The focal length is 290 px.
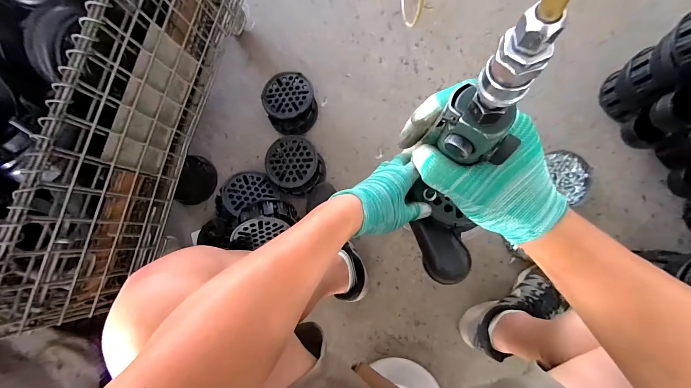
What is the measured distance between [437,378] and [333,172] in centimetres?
54.7

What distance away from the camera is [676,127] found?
516 mm

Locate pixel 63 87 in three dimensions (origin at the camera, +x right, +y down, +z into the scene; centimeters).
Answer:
(-38.1, -14.4, 39.2)

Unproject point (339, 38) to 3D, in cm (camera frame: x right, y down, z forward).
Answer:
(-1.7, -42.6, 79.6)

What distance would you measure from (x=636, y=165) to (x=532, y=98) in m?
0.271

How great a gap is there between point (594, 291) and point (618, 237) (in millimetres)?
630

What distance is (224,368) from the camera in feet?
0.657

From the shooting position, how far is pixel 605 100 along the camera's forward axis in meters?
0.684

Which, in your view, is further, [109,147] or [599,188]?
[599,188]

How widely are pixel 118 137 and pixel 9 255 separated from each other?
0.210 meters

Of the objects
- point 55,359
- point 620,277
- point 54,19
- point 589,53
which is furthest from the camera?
point 589,53

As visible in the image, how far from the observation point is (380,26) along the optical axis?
0.784 meters

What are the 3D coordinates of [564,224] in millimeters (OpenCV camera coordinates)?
(169, 23, 224)

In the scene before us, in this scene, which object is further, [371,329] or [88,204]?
[371,329]

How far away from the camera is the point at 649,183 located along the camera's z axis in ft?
2.177

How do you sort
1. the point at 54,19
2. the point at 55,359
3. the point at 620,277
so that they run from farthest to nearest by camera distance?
the point at 55,359 → the point at 54,19 → the point at 620,277

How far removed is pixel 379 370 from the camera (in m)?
0.681

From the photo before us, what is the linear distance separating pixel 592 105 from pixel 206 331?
908 mm

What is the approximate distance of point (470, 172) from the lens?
0.219m

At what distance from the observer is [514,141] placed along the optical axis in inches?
7.70

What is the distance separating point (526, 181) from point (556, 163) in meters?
0.588

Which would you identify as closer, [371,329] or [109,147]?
[109,147]

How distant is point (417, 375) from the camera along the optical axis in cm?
67.5
